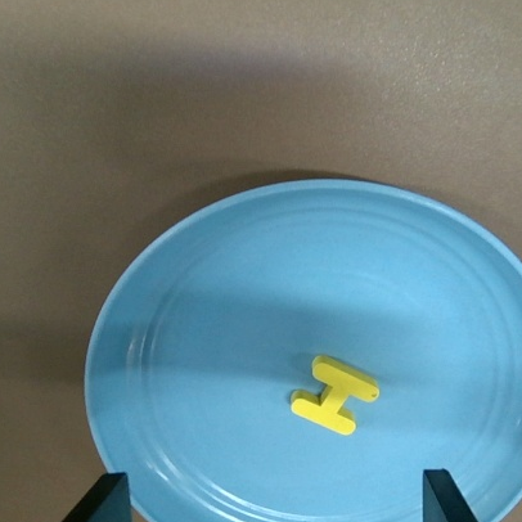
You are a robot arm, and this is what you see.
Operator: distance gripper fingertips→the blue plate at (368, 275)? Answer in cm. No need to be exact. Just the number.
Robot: 9
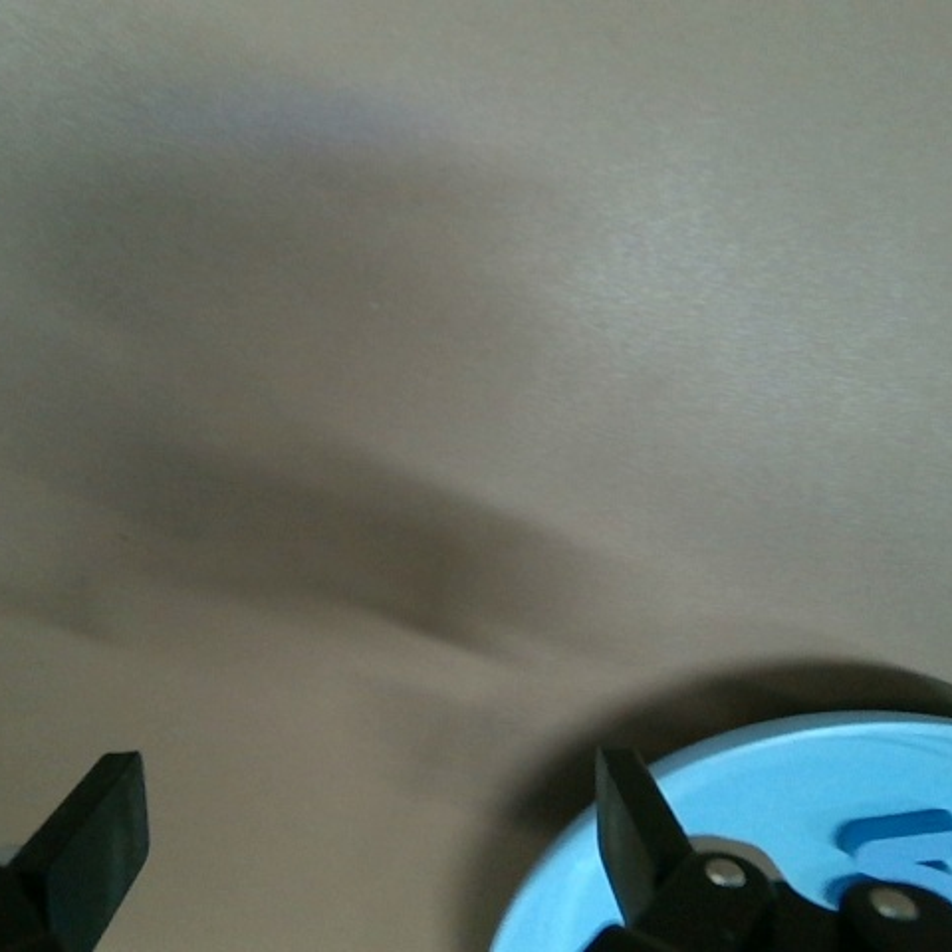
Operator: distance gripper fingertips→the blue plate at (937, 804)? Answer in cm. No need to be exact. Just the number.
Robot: 16
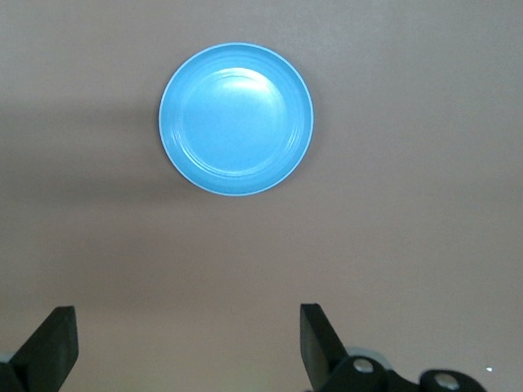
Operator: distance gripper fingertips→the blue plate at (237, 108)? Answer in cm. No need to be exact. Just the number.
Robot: 37
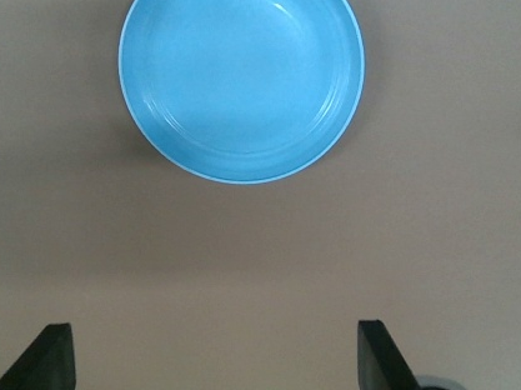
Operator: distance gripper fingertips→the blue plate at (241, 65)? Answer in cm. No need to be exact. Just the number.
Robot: 27
